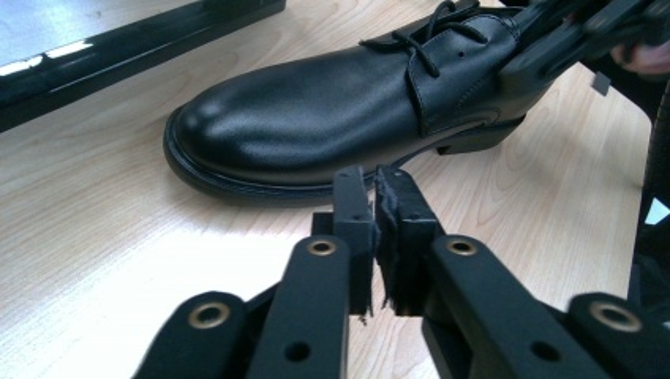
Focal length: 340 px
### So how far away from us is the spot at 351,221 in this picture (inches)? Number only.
3.1

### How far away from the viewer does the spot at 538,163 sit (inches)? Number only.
12.4

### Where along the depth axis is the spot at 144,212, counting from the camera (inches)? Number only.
7.2

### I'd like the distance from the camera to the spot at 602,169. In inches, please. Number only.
13.6

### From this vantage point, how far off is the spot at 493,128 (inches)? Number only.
10.0

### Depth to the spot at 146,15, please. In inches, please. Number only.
9.9

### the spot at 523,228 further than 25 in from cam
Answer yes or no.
No.

